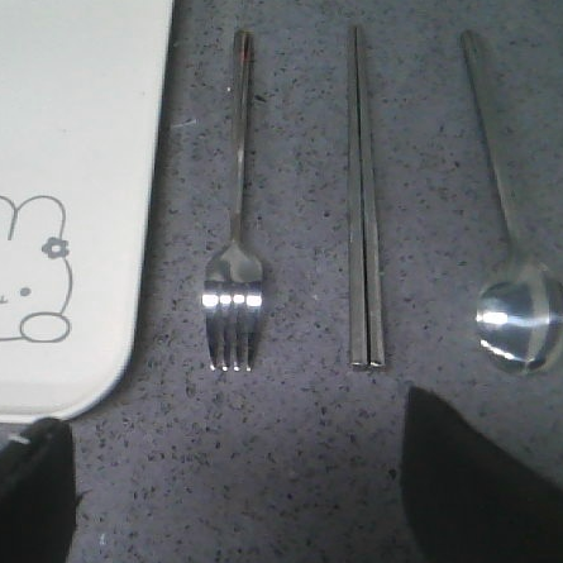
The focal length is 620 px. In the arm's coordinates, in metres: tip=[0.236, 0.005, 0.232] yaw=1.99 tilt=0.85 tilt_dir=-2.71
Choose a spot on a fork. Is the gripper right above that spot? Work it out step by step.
Fork: at (232, 287)
Going straight down, the gripper lands at: (255, 537)
Gap right in the image ~ -0.006 m
Gap up in the image ~ 0.098 m
Image right, in the arm's axes = (cos(yaw), sin(yaw)) = (cos(1.99), sin(1.99)) = (-0.407, 0.913)
Image up, in the arm's axes = (-sin(yaw), cos(yaw)) = (-0.913, -0.407)
Move = gap right * image right + gap up * image up = -0.006 * (-0.407, 0.913) + 0.098 * (-0.913, -0.407) = (-0.087, -0.045) m
Goal = tip + move = (0.236, 0.005) + (-0.087, -0.045) = (0.149, -0.040) m
Length of the move = sqrt((-0.087)**2 + (-0.045)**2) = 0.098 m
Lined up (within 0.02 m)? 0.098 >= 0.02, so no
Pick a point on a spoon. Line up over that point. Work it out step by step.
Spoon: at (521, 308)
Going straight down, the gripper lands at: (255, 537)
Gap right in the image ~ 0.114 m
Gap up in the image ~ 0.086 m
Image right, in the arm's axes = (cos(yaw), sin(yaw)) = (cos(1.99), sin(1.99)) = (-0.407, 0.913)
Image up, in the arm's axes = (-sin(yaw), cos(yaw)) = (-0.913, -0.407)
Move = gap right * image right + gap up * image up = 0.114 * (-0.407, 0.913) + 0.086 * (-0.913, -0.407) = (-0.125, 0.069) m
Goal = tip + move = (0.236, 0.005) + (-0.125, 0.069) = (0.111, 0.074) m
Length of the move = sqrt((-0.125)**2 + 0.069**2) = 0.143 m
Already lined up (within 0.02 m)? 0.143 >= 0.02, so no
